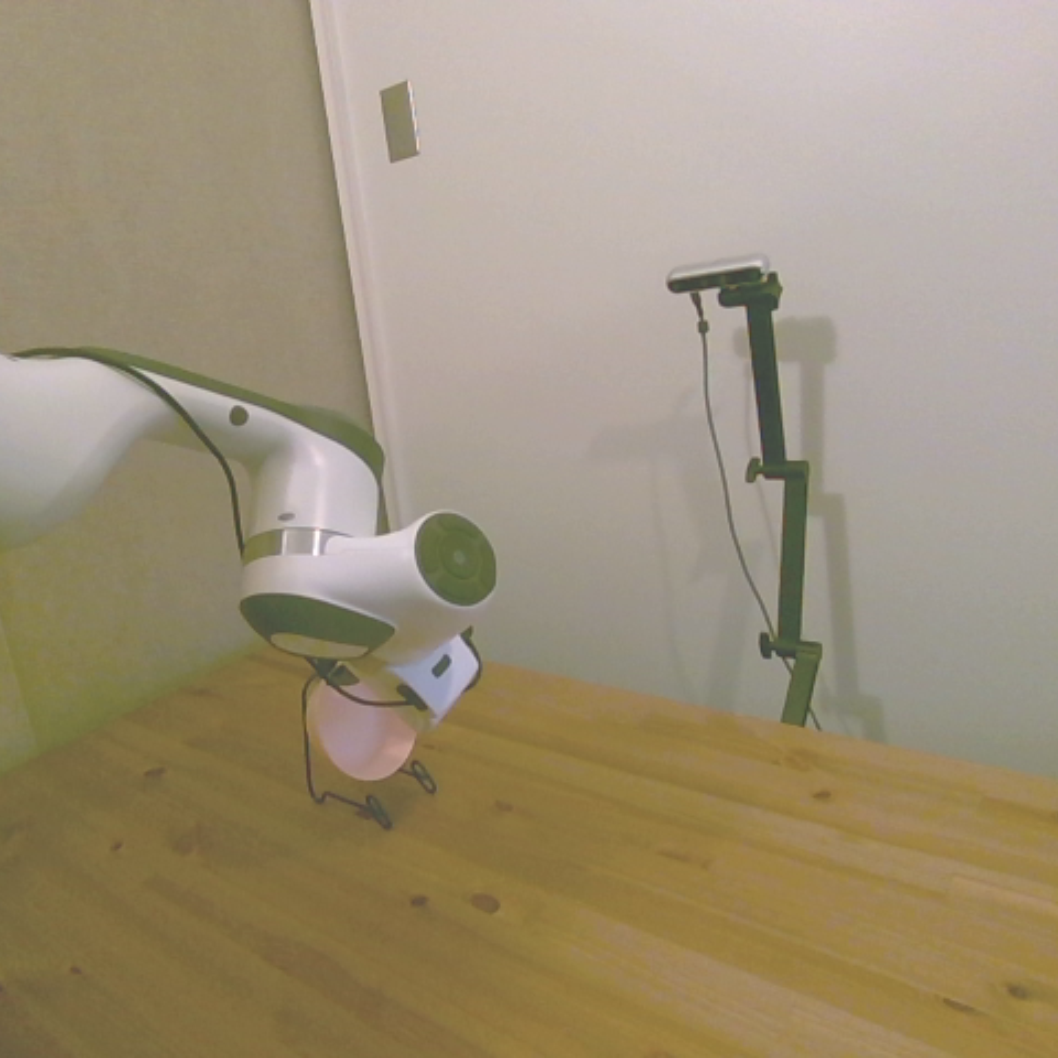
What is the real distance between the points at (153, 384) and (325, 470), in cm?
13.4
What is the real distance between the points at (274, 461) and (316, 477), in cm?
3.5
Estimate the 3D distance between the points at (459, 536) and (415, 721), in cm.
24.7
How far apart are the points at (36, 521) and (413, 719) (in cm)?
40.9
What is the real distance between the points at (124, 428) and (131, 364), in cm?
4.9
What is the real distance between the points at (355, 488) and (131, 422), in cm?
16.9
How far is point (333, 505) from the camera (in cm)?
60.8
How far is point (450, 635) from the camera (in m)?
0.626
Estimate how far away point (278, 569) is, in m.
0.584
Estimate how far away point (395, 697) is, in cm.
77.2
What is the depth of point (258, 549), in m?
0.599
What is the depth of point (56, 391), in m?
0.470
